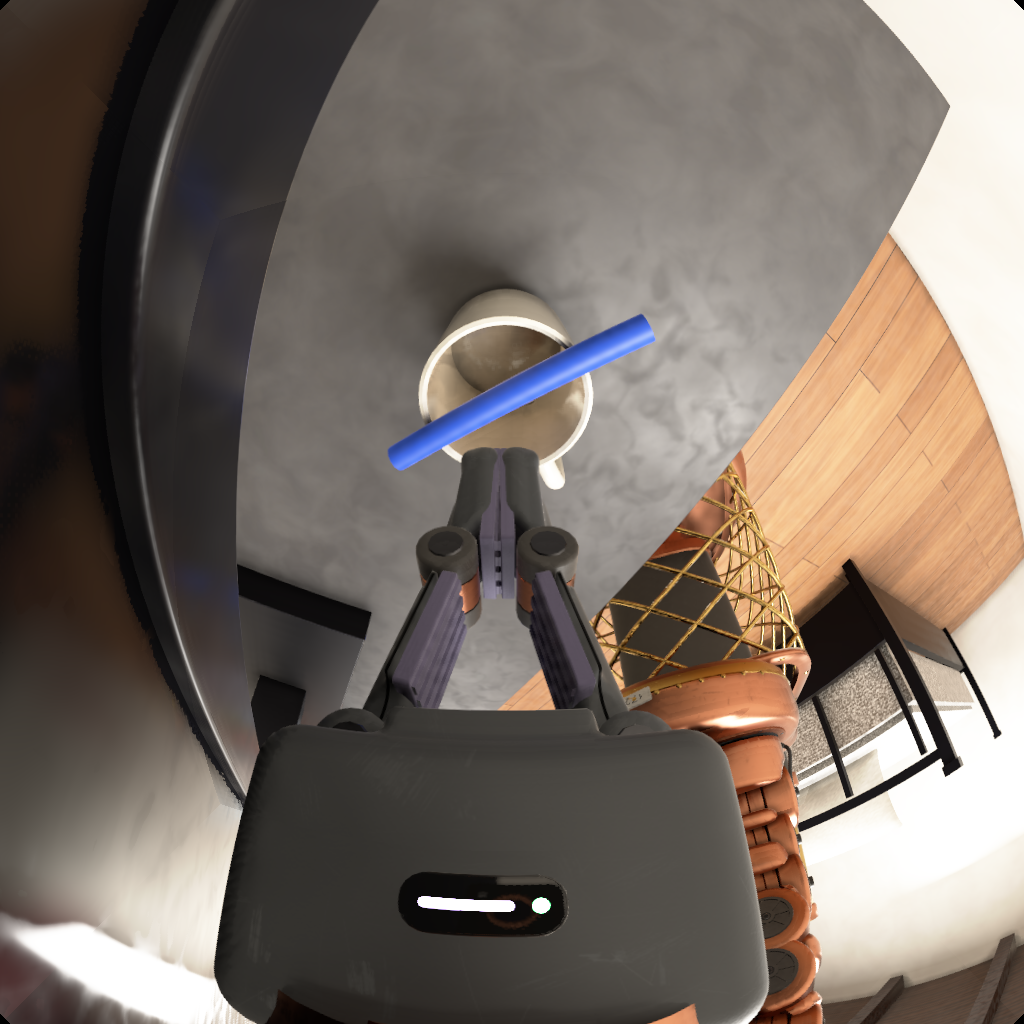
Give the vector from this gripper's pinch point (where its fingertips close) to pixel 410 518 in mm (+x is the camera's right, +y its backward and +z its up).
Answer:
(-86, -240, -9)

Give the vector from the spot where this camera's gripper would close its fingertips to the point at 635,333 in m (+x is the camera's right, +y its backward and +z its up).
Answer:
(0.057, -0.035, 0.074)

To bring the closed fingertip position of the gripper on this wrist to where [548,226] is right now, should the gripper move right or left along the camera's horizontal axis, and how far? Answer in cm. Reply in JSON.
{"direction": "right", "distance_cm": 2.7}

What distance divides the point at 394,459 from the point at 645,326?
5.33 inches

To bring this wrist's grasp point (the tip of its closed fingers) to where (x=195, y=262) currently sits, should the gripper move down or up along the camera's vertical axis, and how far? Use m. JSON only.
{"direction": "up", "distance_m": 0.028}

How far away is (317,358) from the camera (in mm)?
281

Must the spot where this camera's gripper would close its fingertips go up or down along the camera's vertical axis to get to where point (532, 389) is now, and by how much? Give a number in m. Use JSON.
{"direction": "up", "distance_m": 0.052}

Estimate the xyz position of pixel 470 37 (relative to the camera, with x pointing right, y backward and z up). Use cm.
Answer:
(-2.5, -14.4, 28.3)

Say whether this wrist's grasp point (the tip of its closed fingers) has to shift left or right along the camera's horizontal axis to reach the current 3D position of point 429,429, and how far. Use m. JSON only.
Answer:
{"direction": "left", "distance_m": 0.036}

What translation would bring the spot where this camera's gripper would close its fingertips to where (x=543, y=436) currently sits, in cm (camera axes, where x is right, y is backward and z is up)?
(2.2, -10.8, 4.0)

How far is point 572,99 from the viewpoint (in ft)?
0.57

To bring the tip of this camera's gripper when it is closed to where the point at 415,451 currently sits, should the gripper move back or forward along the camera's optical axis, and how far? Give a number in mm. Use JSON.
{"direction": "forward", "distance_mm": 72}

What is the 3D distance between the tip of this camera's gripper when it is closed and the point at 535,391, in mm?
75

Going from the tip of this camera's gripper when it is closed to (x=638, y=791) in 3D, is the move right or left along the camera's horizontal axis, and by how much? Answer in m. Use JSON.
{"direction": "right", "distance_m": 0.020}

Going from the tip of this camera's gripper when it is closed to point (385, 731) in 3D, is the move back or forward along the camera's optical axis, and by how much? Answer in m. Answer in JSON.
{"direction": "back", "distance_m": 0.080}

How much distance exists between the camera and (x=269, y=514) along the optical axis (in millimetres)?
372

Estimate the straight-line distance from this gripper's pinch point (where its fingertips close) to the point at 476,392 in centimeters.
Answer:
17.6

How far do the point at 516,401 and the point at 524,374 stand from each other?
0.01 metres

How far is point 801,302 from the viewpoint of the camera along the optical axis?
24.8 cm
